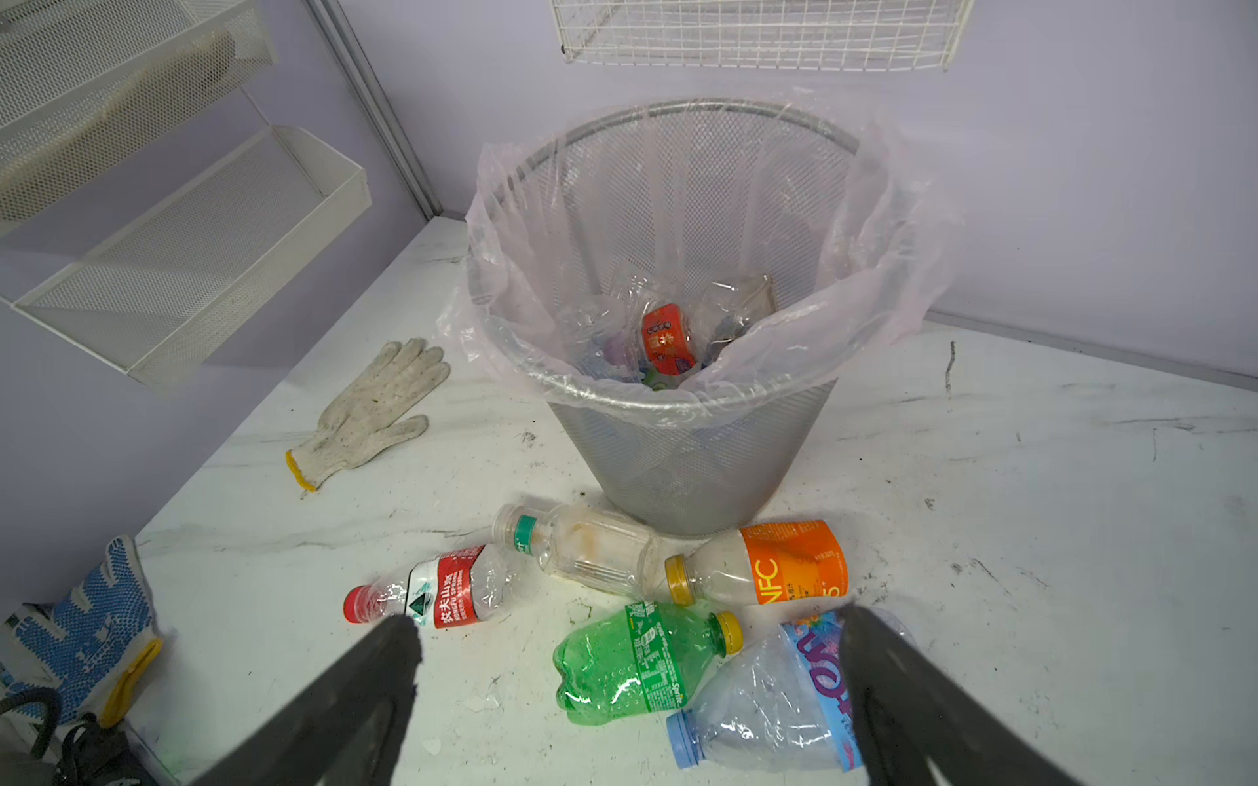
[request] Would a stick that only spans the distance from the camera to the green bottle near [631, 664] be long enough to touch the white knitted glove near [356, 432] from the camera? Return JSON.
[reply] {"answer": "no"}
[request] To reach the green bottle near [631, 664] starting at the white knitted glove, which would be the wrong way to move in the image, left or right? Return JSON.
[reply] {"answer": "left"}
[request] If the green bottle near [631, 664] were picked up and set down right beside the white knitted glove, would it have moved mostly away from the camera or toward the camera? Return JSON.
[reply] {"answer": "away from the camera"}
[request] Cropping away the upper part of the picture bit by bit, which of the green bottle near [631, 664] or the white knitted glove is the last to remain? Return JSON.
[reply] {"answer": "the green bottle"}
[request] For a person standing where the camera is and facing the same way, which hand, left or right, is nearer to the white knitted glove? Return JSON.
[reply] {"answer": "left"}
